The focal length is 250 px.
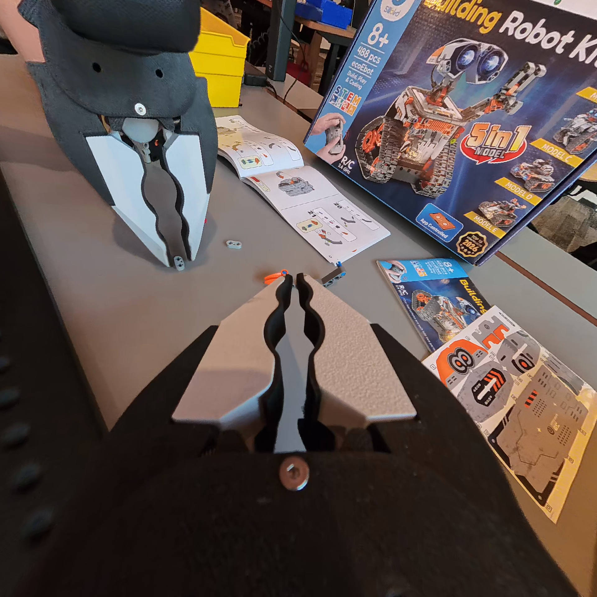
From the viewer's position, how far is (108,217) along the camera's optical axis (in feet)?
0.821

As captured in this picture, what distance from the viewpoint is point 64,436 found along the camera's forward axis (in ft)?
0.420

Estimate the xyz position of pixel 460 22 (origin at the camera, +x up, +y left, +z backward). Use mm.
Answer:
(307, -181, -279)

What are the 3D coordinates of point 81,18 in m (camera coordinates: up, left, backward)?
(0.086, 0.066, -0.076)

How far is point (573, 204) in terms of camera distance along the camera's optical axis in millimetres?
3009

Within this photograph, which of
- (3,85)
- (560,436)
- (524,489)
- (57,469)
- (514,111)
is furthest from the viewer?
(3,85)

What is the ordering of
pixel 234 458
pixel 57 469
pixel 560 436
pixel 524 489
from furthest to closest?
pixel 560 436, pixel 524 489, pixel 57 469, pixel 234 458

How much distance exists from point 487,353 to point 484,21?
0.354 metres

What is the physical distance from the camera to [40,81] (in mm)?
129

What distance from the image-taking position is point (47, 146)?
292mm

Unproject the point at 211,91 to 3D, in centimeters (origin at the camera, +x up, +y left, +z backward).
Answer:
(37.0, 15.6, -44.9)

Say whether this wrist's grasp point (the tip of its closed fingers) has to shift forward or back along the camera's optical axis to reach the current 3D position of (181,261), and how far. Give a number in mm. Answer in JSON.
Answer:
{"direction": "forward", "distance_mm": 77}

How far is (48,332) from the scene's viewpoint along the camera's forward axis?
16.0 cm

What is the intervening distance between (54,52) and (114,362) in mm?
173

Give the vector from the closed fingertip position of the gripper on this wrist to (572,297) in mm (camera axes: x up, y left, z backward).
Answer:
(-11, -403, -213)

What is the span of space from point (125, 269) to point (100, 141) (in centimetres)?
10.2

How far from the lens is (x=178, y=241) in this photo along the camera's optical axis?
254 millimetres

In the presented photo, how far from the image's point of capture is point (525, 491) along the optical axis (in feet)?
0.608

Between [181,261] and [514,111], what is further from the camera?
[514,111]

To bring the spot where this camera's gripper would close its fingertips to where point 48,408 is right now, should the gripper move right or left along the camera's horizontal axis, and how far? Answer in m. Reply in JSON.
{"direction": "left", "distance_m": 0.131}

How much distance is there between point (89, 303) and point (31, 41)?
0.539 ft

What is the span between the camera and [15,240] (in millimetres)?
194

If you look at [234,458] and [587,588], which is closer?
[234,458]

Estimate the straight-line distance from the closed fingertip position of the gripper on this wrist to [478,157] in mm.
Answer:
292

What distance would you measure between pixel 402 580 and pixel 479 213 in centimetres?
35.8

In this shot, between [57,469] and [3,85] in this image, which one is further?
[3,85]
